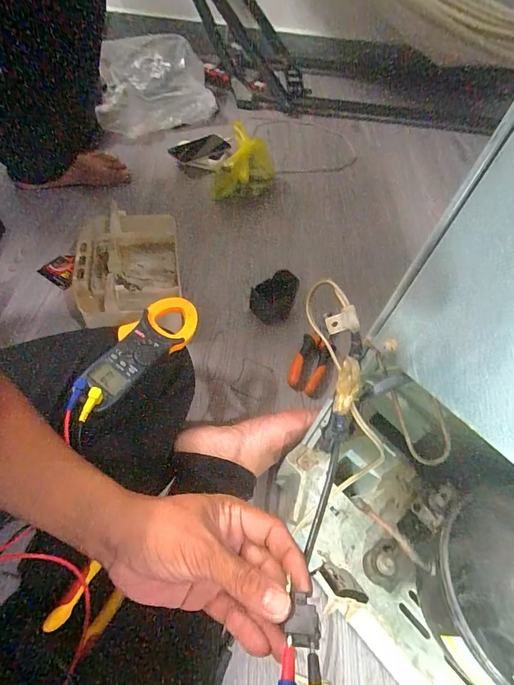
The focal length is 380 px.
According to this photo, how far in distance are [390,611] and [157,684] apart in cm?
23.9

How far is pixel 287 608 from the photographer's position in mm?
226

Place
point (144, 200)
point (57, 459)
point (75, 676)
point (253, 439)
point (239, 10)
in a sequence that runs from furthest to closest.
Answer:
point (239, 10), point (144, 200), point (253, 439), point (75, 676), point (57, 459)

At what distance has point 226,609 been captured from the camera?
0.851ft

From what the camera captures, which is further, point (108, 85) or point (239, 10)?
point (239, 10)

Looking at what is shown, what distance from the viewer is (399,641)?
38.8cm

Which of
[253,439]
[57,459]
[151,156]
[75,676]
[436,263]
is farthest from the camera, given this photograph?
[151,156]

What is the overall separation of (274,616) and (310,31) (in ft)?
5.478

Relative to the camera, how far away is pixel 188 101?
43.06 inches

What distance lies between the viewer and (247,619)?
253 millimetres

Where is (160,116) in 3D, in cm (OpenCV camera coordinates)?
(-28.4, -64.6, 109.7)

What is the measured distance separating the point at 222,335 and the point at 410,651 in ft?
1.582

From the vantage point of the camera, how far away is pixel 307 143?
1.103 metres

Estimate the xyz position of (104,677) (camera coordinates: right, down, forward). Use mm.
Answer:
(-138, 303, 324)

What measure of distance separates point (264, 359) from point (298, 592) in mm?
443

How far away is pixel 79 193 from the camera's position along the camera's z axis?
2.845ft

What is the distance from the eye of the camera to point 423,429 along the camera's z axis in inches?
18.45

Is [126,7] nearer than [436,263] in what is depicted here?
No

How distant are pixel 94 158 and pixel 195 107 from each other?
360 mm

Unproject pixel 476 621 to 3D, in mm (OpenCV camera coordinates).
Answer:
(158, 203, 283)

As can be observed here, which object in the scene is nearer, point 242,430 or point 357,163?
point 242,430

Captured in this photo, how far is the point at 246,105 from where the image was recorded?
120.8 cm

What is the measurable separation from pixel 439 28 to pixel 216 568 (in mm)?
1392
